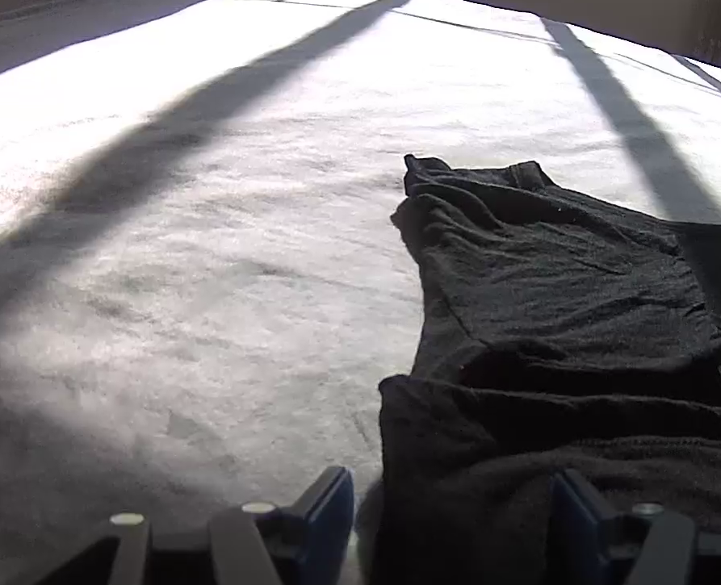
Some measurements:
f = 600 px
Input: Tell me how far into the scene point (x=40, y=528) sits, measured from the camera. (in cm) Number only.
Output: 13.4
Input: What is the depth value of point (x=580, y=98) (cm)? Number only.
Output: 58.9
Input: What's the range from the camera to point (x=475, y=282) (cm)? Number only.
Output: 24.6
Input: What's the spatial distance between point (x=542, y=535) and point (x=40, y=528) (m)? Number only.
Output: 0.133
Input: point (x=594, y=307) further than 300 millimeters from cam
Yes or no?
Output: No
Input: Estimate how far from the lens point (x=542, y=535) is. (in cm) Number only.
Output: 14.3
